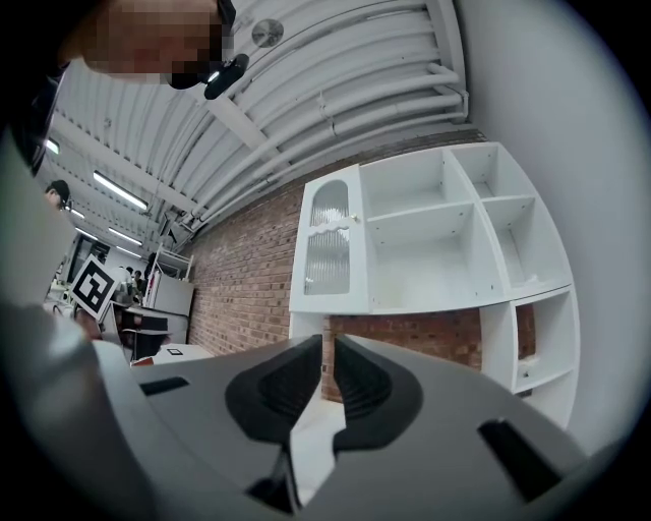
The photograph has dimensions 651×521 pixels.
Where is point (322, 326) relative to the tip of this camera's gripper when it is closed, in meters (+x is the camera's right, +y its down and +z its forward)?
(-0.018, 0.291, 0.638)

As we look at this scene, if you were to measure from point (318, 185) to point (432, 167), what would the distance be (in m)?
0.578

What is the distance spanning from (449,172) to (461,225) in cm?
24.8

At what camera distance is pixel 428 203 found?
0.706 metres

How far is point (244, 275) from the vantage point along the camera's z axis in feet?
4.434

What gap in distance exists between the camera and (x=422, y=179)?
0.678m

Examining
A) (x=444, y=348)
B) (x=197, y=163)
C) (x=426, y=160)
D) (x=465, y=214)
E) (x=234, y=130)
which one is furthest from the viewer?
(x=197, y=163)

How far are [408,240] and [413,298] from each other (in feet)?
0.851

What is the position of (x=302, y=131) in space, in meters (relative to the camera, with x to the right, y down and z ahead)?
(-0.259, -1.304, 1.316)

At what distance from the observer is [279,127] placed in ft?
4.330

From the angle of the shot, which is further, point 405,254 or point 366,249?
point 405,254

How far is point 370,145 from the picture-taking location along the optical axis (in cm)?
116.9

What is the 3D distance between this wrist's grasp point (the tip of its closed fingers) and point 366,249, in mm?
428

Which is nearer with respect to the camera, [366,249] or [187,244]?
[366,249]

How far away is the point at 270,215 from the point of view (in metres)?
1.497

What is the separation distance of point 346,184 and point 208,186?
2.611 metres

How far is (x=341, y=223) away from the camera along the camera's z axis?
1.915 feet

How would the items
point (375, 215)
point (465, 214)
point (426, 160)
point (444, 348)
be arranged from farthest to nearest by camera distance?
point (375, 215)
point (426, 160)
point (444, 348)
point (465, 214)

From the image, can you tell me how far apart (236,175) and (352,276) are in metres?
1.711

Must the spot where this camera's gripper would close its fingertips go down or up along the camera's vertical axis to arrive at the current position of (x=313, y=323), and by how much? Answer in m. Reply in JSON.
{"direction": "down", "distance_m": 0.242}

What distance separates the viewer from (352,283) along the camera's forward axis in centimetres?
47.6

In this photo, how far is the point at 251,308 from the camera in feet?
3.774

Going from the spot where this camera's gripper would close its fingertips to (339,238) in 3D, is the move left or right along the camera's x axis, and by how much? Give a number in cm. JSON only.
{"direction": "right", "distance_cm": 4.9}

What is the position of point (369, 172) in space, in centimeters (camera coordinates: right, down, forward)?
(20.6, -42.3, 68.8)

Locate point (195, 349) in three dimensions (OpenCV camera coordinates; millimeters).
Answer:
(-1458, 1008, 1243)

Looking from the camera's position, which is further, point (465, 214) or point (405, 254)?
point (405, 254)

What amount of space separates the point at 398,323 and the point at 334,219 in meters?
0.550
